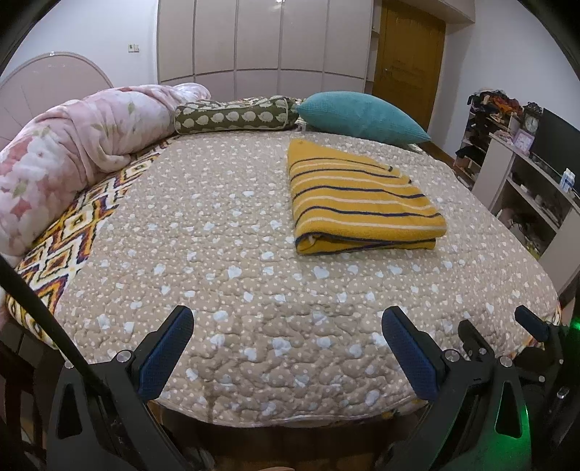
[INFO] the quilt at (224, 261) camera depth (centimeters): 25.1
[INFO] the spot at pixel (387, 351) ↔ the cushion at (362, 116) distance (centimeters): 61.5
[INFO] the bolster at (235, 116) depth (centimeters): 59.4
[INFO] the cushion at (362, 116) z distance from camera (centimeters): 55.1
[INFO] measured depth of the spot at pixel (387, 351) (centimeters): 18.1
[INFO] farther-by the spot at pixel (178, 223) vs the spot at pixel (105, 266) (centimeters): 8.1
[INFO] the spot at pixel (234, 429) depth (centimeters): 14.3
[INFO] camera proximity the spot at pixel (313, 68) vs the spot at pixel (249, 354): spot at pixel (249, 354)
